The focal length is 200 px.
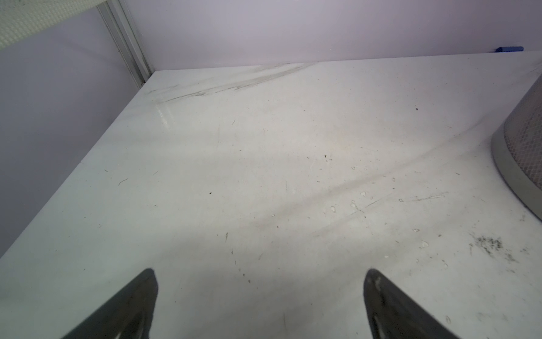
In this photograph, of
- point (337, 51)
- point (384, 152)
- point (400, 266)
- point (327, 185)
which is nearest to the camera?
point (400, 266)

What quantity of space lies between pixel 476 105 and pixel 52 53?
21.58 inches

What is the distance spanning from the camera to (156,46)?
392mm

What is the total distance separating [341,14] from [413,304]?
0.404 m

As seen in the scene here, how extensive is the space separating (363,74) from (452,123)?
14.0 centimetres

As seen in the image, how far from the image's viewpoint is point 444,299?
0.470 feet

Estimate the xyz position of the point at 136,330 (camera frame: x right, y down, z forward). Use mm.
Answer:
(-53, 59, 80)

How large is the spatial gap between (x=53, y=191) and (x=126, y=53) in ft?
0.867

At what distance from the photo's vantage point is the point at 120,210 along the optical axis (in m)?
0.199

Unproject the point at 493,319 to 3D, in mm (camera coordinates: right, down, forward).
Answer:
(137, 87, 136)

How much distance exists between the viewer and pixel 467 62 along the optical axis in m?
0.337

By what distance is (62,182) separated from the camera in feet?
0.816

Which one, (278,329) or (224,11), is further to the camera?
(224,11)

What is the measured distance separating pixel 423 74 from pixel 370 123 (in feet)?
0.500

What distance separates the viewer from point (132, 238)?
18.0cm

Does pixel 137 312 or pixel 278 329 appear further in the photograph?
pixel 278 329

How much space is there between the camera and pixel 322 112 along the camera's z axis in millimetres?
277

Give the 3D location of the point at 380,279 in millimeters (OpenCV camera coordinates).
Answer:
(45, 42, 88)

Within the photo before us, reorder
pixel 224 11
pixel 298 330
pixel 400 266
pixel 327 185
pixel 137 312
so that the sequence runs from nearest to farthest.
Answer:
pixel 137 312, pixel 298 330, pixel 400 266, pixel 327 185, pixel 224 11

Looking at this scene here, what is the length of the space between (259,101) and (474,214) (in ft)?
0.848

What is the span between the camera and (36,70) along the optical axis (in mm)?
234

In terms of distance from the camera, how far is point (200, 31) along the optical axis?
372 mm
